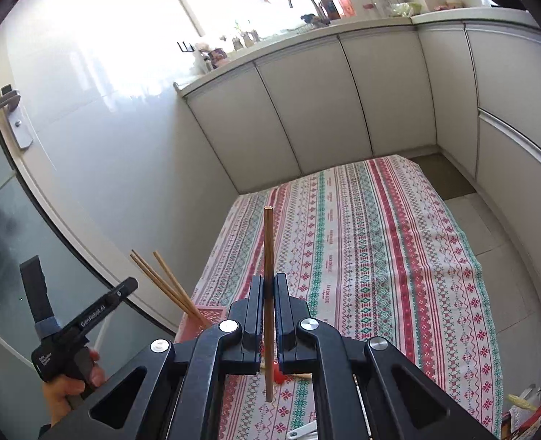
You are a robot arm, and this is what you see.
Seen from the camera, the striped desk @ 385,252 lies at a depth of thirty-nine centimetres.
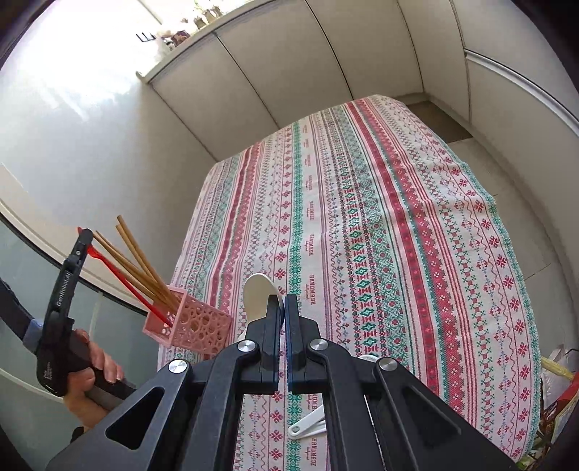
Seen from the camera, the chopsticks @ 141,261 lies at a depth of twenty-five centimetres.
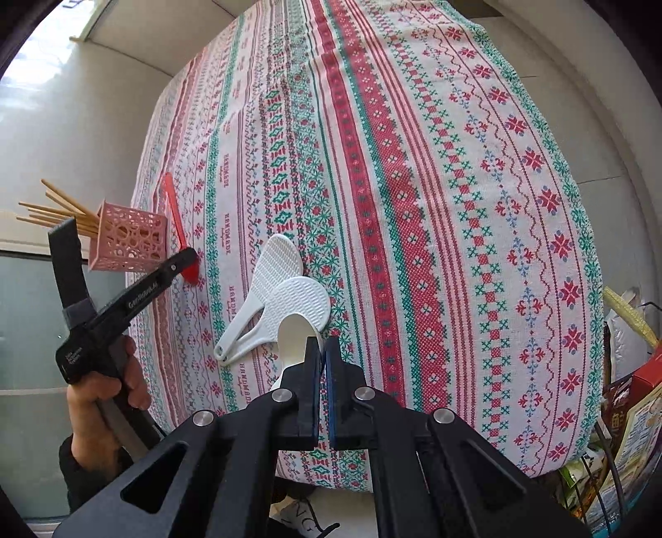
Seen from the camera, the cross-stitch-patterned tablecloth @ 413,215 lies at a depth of fifteen centimetres.
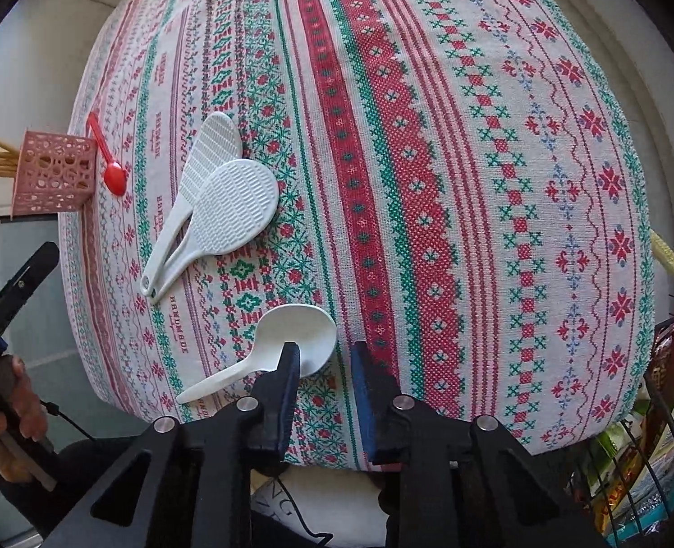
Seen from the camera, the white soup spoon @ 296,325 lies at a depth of thirteen centimetres.
